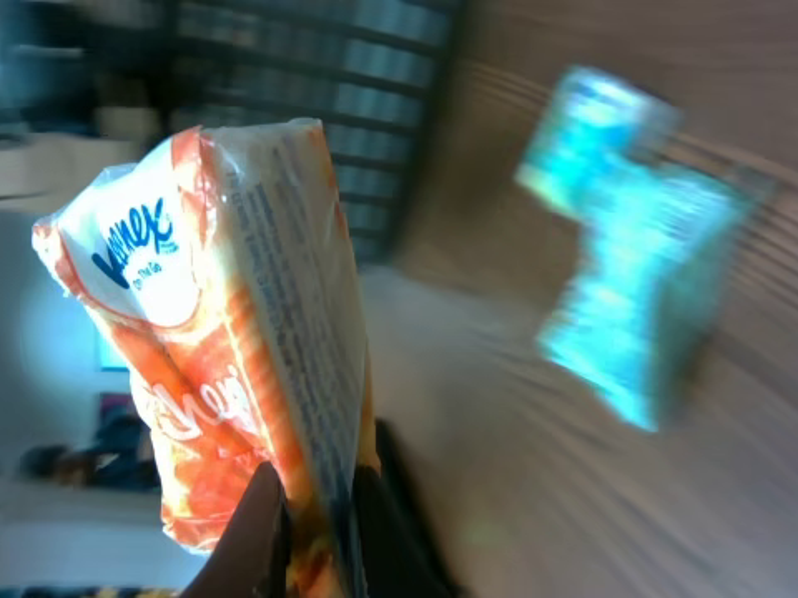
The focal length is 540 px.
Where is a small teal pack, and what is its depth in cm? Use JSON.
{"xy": [607, 125], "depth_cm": 28.5}
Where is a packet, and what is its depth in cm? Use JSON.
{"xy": [197, 249], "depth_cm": 7.9}
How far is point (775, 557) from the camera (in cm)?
21.2
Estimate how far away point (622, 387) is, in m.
0.252
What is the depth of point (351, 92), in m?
0.477
